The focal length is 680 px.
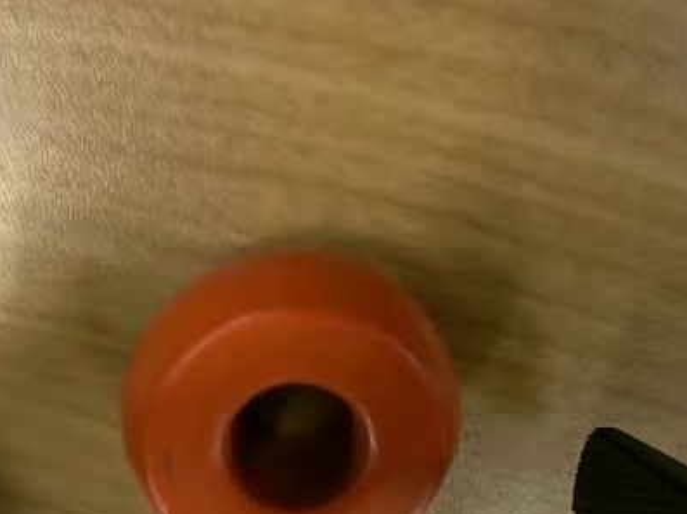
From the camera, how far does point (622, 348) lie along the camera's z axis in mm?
106

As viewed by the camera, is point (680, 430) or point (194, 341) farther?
point (680, 430)

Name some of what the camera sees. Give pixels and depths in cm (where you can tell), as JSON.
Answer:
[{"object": "orange ring", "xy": [194, 450]}, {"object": "bench", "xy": [641, 151], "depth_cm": 9.8}]

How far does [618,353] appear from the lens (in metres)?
0.11

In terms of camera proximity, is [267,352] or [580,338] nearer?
[267,352]

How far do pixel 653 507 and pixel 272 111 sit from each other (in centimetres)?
6.6

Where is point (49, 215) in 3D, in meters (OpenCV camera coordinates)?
(-0.040, -0.006, 0.088)

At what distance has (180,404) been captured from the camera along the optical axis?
0.252 feet

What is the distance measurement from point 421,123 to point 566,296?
3.4 centimetres

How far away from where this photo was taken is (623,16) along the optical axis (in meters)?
0.09

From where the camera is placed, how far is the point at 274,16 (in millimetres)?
85

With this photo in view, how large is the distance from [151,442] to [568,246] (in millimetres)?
63

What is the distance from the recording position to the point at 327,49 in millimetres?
87

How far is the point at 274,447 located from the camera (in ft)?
0.31

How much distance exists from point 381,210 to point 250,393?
0.03 meters

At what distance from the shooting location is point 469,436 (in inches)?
4.19

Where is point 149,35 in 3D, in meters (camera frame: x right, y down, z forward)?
(-0.025, -0.029, 0.083)
